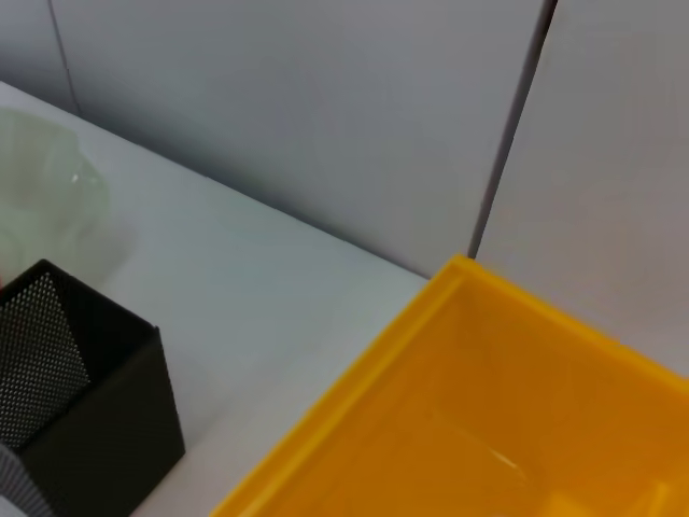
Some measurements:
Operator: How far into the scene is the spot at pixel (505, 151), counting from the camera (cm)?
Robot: The depth is 37.9 cm.
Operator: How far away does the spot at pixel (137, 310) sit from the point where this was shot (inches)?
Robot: Its depth is about 16.6 in.
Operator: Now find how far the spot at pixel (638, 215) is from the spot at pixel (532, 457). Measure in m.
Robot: Around 0.145 m.
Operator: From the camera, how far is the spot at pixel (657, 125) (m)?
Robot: 0.326 m from the camera.
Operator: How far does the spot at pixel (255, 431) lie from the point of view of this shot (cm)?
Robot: The spot at pixel (255, 431) sits about 36.9 cm away.
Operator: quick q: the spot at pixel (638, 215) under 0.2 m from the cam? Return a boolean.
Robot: False
